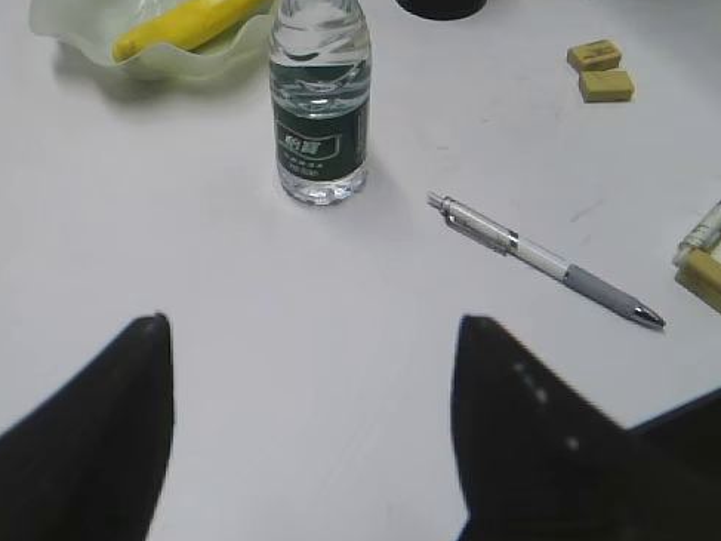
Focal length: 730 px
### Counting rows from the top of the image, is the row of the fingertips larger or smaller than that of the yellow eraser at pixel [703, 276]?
larger

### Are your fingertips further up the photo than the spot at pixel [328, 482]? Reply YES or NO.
YES

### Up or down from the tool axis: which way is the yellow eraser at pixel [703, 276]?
down

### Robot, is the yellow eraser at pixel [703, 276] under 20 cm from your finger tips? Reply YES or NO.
NO

